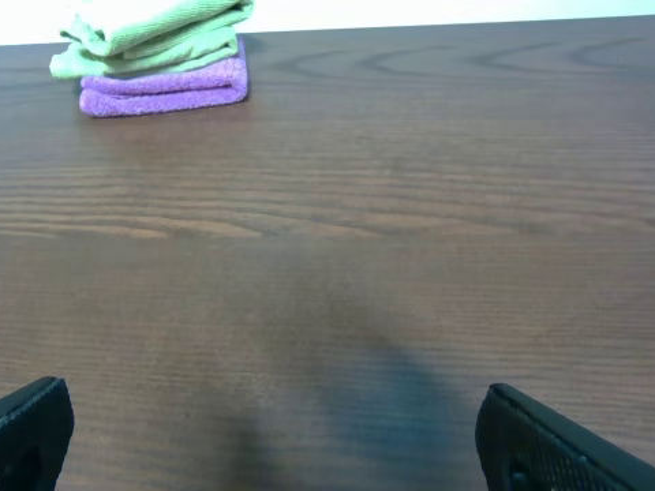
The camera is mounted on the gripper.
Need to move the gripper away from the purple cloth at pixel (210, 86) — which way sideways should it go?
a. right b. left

a

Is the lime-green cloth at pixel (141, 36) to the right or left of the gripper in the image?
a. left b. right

a

